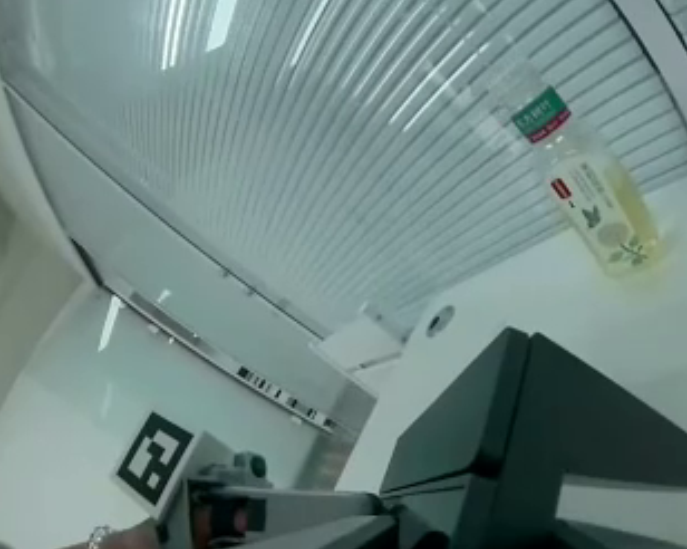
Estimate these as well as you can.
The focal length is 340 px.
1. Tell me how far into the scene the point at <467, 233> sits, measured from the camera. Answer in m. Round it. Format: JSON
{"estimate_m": 0.53}
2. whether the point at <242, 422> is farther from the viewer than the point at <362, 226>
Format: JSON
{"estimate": true}
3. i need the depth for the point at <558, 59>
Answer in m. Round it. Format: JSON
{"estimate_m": 0.31}
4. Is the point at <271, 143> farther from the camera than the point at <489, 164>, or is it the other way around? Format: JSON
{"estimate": "point at <271, 143>"}
